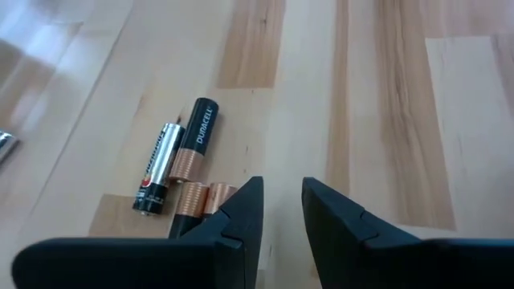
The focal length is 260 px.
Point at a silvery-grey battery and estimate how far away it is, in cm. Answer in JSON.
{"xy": [150, 197], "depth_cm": 12.8}
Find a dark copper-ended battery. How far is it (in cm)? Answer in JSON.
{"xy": [191, 201], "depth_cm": 12.6}
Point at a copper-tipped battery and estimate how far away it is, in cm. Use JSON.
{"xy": [186, 167], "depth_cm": 13.1}
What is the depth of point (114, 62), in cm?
19.4
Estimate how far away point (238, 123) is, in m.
0.150
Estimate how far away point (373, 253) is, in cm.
5.4
